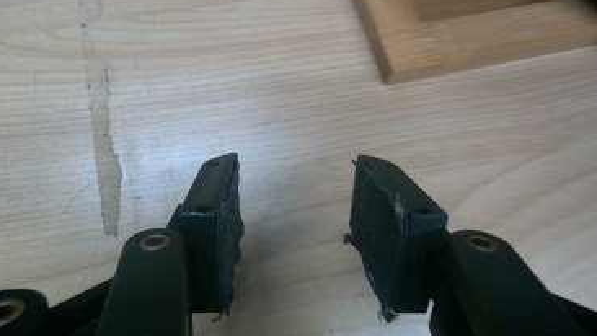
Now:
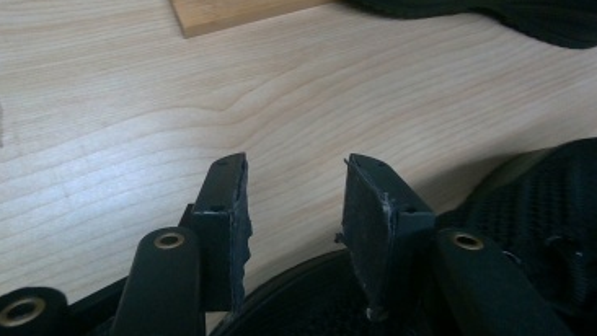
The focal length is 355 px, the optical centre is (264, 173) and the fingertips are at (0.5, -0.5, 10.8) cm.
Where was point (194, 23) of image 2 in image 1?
[409, 66]
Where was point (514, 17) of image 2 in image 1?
out of view
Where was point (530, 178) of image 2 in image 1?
out of view
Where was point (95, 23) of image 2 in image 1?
[256, 50]
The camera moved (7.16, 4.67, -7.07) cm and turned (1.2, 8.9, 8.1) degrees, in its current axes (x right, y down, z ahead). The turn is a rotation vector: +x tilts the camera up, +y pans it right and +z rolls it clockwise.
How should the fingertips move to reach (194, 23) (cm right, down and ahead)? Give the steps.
Same point in image 1: (409, 66)
Lens distortion: small
Without the rotation = (409, 66) rotated by (-1.2, -8.9, -8.1) degrees = (333, 64)
Disparity in x = 333 - 194 = 139 px
Pixels from centre = 333 - 264 = 69 px
Depth = (focal length * move right - pixels from centre * move ahead) / disparity = (355 * 7.16 - 69 * (-7.07)) / 139 = (2541.8 - (-487.83)) / 139 = 3029.63 / 139 = 21.8 cm
Right of the camera = (x - centre x) * depth / focal length = (194 - 264) * 21.8 / 355 = -4.3 cm
Down from the camera = (y - centre y) * depth / focal length = (23 - 173) * 21.8 / 355 = -9.2 cm
From the fingertips = (right, down, depth) - fingertips = (-4.3, -9.2, 21.8) - (0.5, -0.5, 10.8) = (-4.8, -8.7, 11.0) cm
Between the fingers? no
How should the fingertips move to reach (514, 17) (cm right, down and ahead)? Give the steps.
Same point in image 1: out of view, so can't triangulate
Depth ~ 25.7 cm
Right of the camera ~ 18.3 cm
Down from the camera ~ -11.4 cm
From the fingertips = (right, down, depth) - fingertips = (18.3, -11.4, 25.7) - (0.5, -0.5, 10.8) = (17.8, -10.9, 14.9) cm
Between the fingers? no
